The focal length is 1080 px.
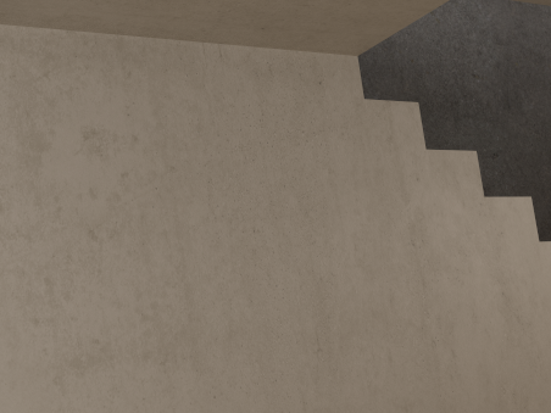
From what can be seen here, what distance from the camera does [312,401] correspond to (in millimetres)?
3436

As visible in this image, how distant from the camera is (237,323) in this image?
3361mm

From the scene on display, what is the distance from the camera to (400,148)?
389 centimetres

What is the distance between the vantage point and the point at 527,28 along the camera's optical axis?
5625 mm

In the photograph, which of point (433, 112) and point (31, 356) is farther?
point (433, 112)

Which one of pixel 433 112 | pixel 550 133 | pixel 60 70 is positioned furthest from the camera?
pixel 550 133

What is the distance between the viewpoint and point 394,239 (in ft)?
12.4

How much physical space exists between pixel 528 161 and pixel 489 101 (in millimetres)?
362

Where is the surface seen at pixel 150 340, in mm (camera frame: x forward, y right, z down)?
(3192, -368, 397)

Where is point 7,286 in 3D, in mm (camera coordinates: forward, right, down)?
(3010, -738, 223)

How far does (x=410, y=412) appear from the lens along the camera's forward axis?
11.9ft

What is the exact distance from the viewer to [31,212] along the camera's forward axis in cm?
310

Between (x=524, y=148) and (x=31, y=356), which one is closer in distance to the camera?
(x=31, y=356)

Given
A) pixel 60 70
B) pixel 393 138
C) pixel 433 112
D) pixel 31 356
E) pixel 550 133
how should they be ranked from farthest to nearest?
pixel 550 133 → pixel 433 112 → pixel 393 138 → pixel 60 70 → pixel 31 356

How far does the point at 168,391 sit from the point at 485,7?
3.11 meters

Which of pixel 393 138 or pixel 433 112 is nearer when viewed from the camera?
pixel 393 138

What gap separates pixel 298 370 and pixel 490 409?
82cm

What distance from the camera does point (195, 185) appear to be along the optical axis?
3404 mm

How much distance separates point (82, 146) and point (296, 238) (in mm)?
770

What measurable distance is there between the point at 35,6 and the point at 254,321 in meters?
1.14

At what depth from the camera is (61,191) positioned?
10.4ft

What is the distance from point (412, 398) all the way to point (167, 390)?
92 centimetres

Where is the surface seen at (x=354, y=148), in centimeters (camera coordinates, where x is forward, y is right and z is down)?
(378, 28, -20)
